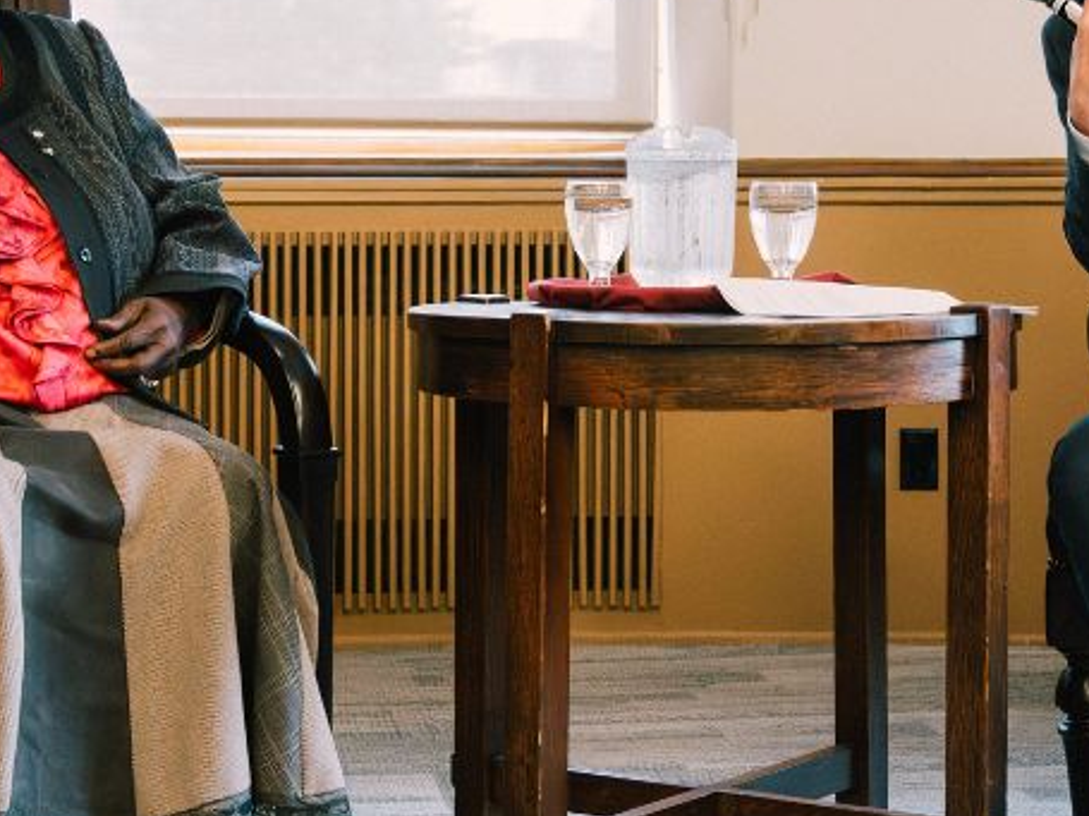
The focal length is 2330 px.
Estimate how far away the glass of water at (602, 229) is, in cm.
228.7
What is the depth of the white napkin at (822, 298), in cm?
213.7
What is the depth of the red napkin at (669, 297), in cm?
216.2
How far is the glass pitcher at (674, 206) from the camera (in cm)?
244.5
